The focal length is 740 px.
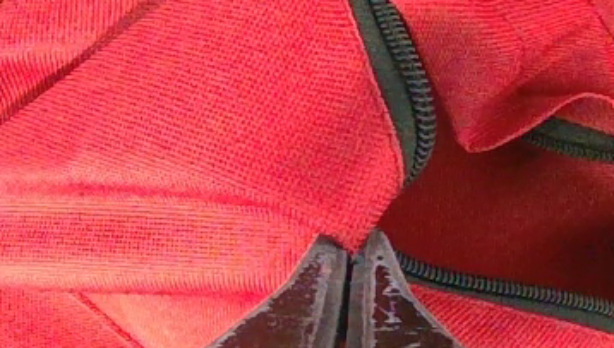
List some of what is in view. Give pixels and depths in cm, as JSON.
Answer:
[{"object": "zipper", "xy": [393, 69], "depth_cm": 20.2}]

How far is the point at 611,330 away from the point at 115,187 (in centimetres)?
15.0

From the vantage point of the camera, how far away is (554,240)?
0.229 meters

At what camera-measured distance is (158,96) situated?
0.210 m

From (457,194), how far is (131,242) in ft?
0.322

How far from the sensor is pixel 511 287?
20.9 cm

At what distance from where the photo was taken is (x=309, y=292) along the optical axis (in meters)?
0.107

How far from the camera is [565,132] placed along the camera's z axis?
8.77 inches

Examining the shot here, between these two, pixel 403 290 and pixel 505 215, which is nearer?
pixel 403 290

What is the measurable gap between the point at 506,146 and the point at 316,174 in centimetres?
6.3

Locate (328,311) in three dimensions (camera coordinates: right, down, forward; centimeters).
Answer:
(0.3, 1.8, 10.0)

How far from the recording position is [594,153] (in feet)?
0.736

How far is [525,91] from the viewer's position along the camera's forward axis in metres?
0.209

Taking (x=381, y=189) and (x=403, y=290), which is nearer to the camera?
(x=403, y=290)

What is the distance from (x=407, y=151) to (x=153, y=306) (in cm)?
9.7

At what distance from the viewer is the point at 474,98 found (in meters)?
0.208

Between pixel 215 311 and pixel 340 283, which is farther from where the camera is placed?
pixel 215 311

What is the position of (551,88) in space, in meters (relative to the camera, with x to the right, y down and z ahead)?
(0.072, -0.025, 0.210)
